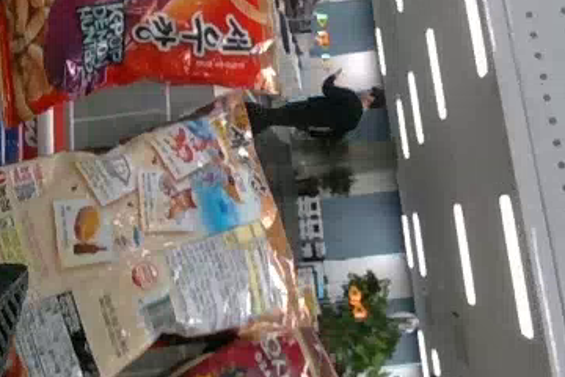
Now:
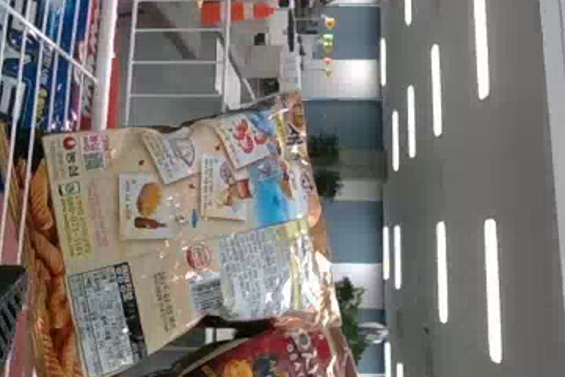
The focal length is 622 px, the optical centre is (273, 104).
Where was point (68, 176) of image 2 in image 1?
[0, 211]
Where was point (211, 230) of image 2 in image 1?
[155, 245]
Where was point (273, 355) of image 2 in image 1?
[241, 367]
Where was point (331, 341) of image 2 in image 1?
[304, 344]
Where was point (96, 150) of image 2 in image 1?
[28, 180]
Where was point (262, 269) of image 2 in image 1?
[215, 278]
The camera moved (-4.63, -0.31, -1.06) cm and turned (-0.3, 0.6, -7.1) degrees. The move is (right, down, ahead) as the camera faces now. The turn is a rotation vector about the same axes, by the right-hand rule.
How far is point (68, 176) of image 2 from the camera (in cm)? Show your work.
Match in image 1: (0, 211)
Lens distortion: small
Without the rotation = (0, 211) rotated by (0.3, -0.6, 7.1) degrees = (-19, 173)
Parallax in x = -19 - 68 = -87 px
Pixels from centre = -19 - 273 = -292 px
Depth = (focal length * move right - pixels from centre * move ahead) / parallax = (622 * (-4.63) - (-292) * (-1.06)) / (-87) = (-2879.86 - 309.52) / (-87) = -3189.38 / (-87) = 36.7 cm
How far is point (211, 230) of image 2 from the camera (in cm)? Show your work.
Match in image 1: (155, 245)
Lens distortion: small
Without the rotation = (155, 245) rotated by (0.3, -0.6, 7.1) degrees = (132, 226)
Parallax in x = 132 - 211 = -79 px
Pixels from centre = 132 - 273 = -141 px
Depth = (focal length * move right - pixels from centre * move ahead) / parallax = (622 * (-4.63) - (-141) * (-1.06)) / (-79) = (-2879.86 - 149.46) / (-79) = -3029.32 / (-79) = 38.3 cm
